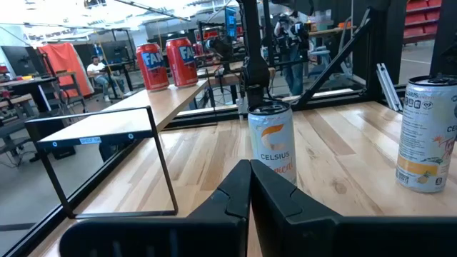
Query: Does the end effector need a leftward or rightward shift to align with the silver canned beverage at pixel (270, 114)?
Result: right
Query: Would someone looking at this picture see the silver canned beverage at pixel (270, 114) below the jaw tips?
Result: no
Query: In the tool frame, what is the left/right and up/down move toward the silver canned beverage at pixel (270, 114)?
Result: right by 38 mm; down by 22 mm
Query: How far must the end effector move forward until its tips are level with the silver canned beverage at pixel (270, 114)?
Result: 172 mm
